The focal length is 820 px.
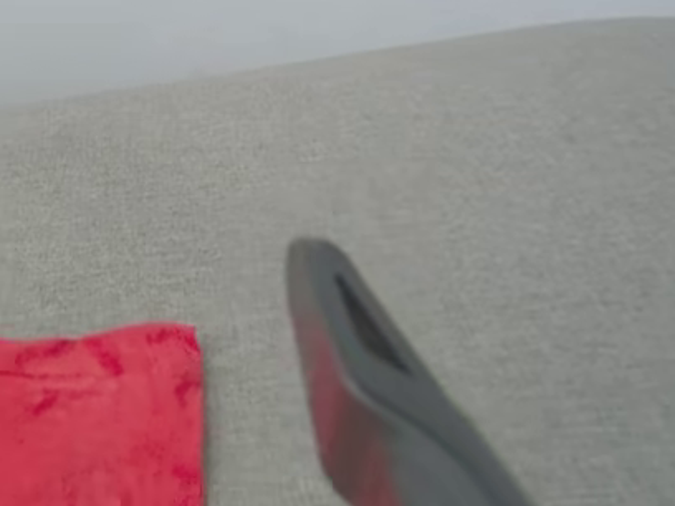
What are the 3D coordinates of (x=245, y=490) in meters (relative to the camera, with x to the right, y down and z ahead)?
(-0.027, 0.070, 0.243)

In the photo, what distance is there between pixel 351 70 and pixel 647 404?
0.842 ft

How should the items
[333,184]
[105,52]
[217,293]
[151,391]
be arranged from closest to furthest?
[151,391]
[217,293]
[333,184]
[105,52]

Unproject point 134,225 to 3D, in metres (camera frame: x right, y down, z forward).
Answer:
(-0.086, -0.012, 0.339)

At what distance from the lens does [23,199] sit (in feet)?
1.177

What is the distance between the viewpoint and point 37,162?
0.390 metres

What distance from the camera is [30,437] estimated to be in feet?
0.810

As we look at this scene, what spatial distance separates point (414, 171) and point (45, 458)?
0.667ft

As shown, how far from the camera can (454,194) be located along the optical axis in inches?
13.99

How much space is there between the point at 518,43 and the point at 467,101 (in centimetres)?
8.7

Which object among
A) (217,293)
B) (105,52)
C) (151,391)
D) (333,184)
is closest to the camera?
(151,391)

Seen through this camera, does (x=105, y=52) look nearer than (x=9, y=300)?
No

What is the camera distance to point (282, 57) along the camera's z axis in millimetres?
678

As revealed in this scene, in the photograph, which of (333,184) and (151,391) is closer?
(151,391)

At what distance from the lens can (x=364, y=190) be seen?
1.171ft

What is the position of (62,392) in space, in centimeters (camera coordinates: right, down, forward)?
(-9.1, 4.8, 26.1)

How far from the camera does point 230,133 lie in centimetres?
40.3

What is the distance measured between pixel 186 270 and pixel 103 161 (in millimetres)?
105

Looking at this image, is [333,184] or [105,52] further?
[105,52]

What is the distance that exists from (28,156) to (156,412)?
0.651ft

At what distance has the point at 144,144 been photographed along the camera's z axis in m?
0.399

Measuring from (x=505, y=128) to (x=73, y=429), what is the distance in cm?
24.6

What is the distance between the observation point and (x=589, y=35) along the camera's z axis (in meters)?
0.496
